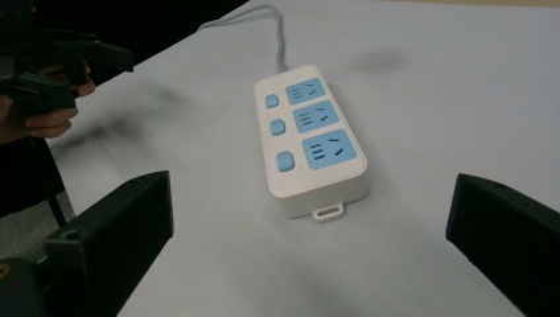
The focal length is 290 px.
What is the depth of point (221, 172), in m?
0.27
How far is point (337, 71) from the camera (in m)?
0.34
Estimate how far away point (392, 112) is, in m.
0.26
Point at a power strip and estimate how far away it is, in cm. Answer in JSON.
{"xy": [316, 161], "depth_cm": 20.8}
